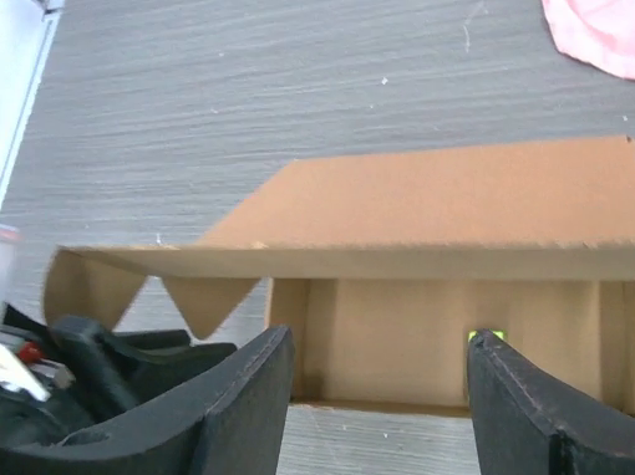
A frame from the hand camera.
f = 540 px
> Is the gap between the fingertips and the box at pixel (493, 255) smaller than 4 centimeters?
No
